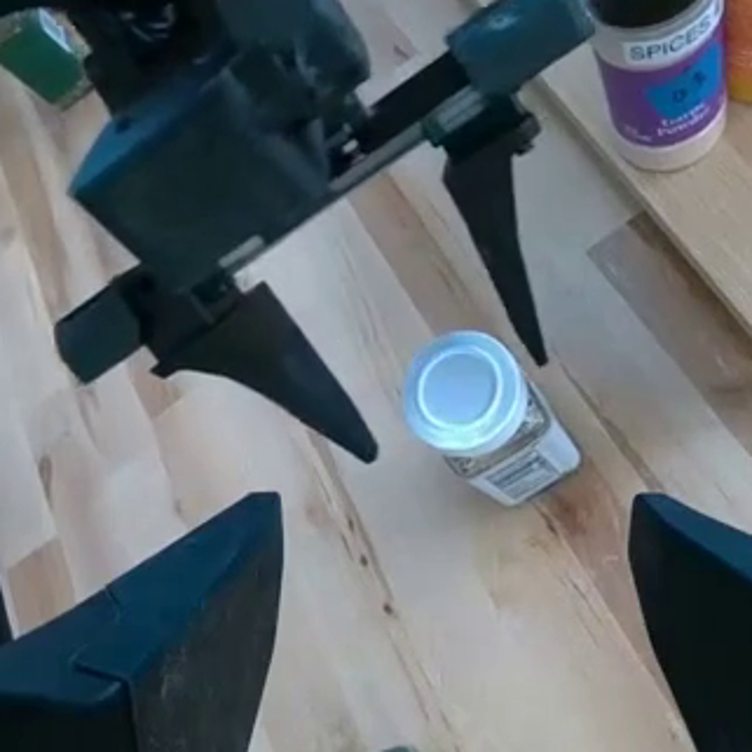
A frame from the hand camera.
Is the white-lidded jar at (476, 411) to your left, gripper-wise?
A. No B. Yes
A. No
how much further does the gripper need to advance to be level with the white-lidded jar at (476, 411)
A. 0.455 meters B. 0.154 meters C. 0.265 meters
B. 0.154 meters
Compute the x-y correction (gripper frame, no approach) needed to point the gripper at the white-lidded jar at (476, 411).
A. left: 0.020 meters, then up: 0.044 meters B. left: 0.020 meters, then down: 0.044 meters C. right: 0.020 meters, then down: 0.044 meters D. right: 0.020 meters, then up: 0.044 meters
C. right: 0.020 meters, then down: 0.044 meters
